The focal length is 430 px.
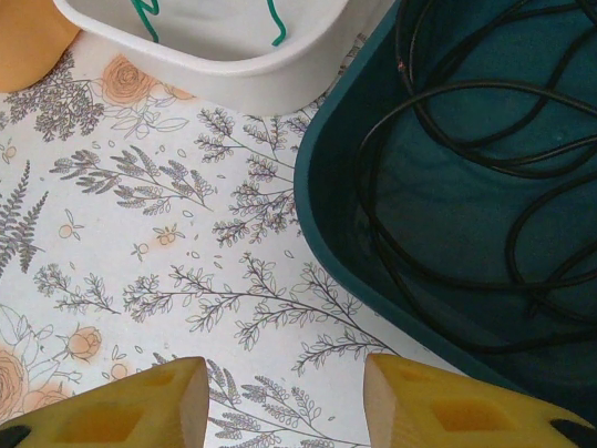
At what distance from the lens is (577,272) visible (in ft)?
0.63

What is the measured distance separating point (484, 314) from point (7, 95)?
12.47 inches

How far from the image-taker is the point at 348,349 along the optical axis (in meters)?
0.20

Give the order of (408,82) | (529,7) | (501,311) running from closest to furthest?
(408,82), (501,311), (529,7)

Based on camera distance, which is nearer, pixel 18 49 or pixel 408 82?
pixel 408 82

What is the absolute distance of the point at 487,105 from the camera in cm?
21.8

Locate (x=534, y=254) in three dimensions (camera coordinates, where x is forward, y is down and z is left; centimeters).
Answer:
(19.7, 1.4, -10.5)

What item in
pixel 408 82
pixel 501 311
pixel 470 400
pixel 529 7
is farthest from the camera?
pixel 529 7

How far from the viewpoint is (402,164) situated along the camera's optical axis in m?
0.22

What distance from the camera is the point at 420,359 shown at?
0.20 meters

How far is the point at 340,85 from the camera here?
16.3 cm

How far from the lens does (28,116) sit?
0.27 metres

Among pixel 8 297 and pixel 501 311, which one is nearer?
pixel 501 311

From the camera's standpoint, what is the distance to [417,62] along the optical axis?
200 mm

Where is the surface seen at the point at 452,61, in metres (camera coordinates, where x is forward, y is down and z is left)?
(0.225, -0.084, -0.080)

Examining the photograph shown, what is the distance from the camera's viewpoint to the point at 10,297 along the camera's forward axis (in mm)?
239

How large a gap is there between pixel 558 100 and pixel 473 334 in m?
0.10

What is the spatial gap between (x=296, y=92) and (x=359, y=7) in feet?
0.16

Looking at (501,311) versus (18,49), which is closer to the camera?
(501,311)

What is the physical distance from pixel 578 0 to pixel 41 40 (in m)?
0.28

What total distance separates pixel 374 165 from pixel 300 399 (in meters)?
0.12

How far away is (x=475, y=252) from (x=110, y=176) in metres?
0.20

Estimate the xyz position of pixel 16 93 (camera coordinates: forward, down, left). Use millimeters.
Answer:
(278, -87, 189)
